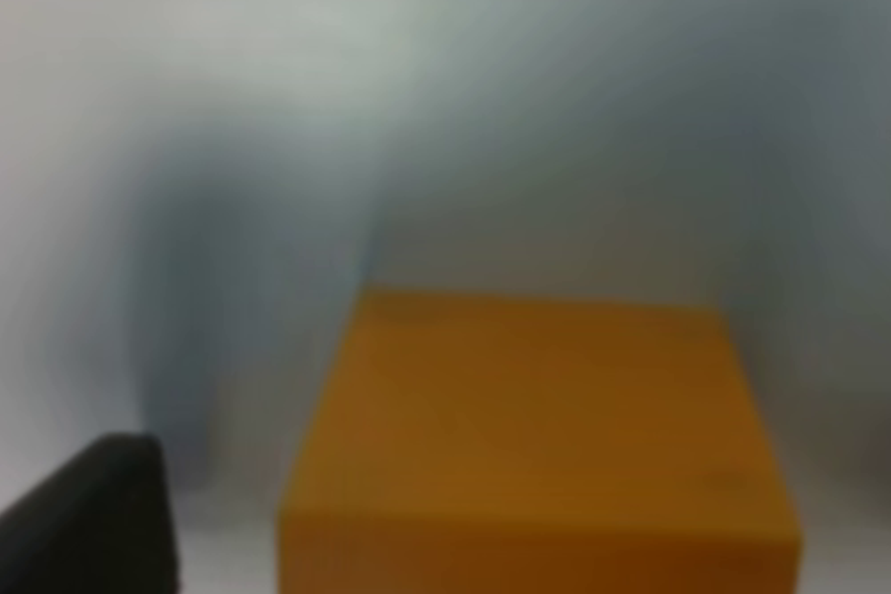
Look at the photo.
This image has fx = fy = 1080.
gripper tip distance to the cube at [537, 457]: 2.5 cm
